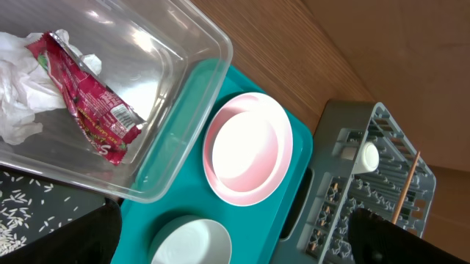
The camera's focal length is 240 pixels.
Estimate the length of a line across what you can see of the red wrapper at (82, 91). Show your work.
Physical size ≈ 12.7 cm
Edge pixels: (40, 40), (126, 144)
Apparent size = sqrt((126 - 40)^2 + (144 - 40)^2) = 135 px
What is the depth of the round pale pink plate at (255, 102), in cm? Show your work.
Physical size ≈ 18.3 cm
Edge pixels: (247, 93), (247, 205)
Apparent size = 205 - 93 = 112 px
Depth = focal length * physical size / apparent size = 240 * 18.3 / 112 = 39.2 cm
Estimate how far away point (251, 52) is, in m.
0.40
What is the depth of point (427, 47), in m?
0.43
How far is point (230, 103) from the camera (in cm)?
36.3
